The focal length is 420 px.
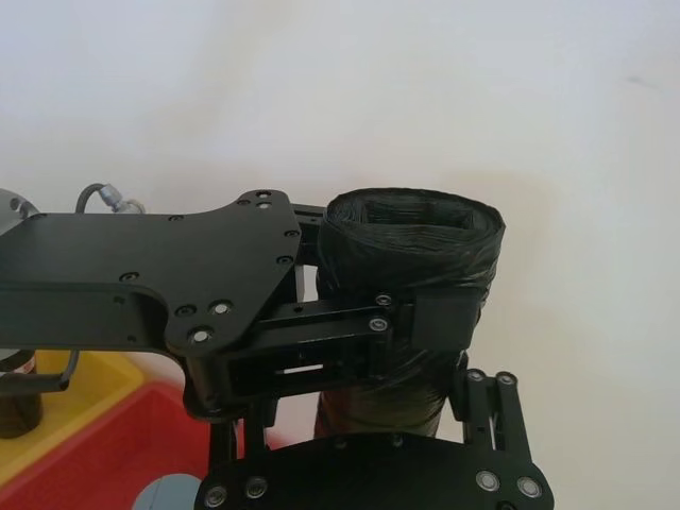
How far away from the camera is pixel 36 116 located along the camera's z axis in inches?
13.83

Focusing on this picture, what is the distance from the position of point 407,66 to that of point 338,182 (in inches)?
2.98

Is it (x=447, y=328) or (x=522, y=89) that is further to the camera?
(x=522, y=89)

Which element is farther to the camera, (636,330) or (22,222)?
(636,330)

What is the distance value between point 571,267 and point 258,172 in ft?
0.633

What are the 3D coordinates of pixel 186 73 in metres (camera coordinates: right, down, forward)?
(-0.102, -0.118, 0.271)

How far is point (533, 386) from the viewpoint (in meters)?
0.242

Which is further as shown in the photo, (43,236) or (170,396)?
(170,396)

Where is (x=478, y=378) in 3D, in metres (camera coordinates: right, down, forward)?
(0.048, 0.043, 0.145)

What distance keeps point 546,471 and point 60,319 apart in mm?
277

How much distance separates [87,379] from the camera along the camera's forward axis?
1.271 feet

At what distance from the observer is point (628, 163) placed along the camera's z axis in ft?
0.593

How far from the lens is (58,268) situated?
0.110 metres

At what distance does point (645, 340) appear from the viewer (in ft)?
0.675

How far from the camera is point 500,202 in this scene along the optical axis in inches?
8.36

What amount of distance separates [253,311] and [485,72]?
6.21 inches

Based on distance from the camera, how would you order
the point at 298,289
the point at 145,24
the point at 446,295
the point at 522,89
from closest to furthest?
the point at 446,295, the point at 298,289, the point at 522,89, the point at 145,24

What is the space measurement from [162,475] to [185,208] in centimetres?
23.0

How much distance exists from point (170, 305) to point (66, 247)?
0.155 ft

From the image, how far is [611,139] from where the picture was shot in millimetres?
180

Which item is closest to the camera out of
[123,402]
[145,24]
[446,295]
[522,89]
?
[446,295]

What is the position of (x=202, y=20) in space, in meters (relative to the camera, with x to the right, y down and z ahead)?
(-0.085, -0.142, 0.251)

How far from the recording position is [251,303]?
0.114 m
